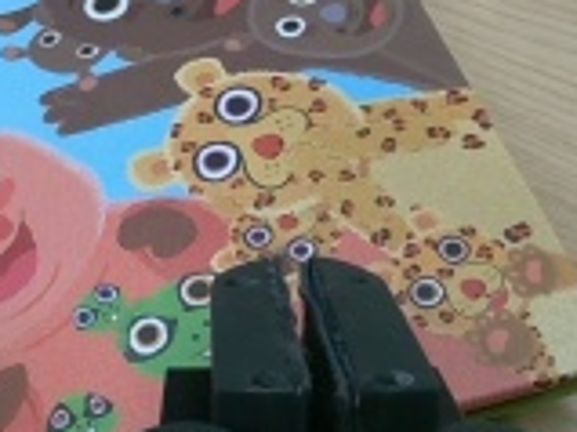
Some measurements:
How far do you reckon the cover at (9, 208) is from pixel (321, 117)? Measure in m.
=> roughly 0.058 m
How far do you reckon pixel (9, 183) is from pixel (30, 343)? Measure in m.
=> roughly 0.038 m
How far do you reckon pixel (382, 16) is from pixel (408, 194)? Measure in m.
=> roughly 0.053 m
How far do you reckon pixel (78, 284) is from pixel (328, 49)? Measure in m.
=> roughly 0.076 m
Along the camera's depth axis, how much farther is the cover at (9, 208) than pixel (30, 343)? Measure in m.
=> roughly 0.022 m
Which is closer: pixel (328, 49), pixel (408, 194)?
=> pixel (408, 194)
Compared with pixel (382, 16), is pixel (9, 183) closer to the camera?
=> yes
Depth estimate for pixel (321, 117), please. Measure in m.
=> roughly 0.149 m
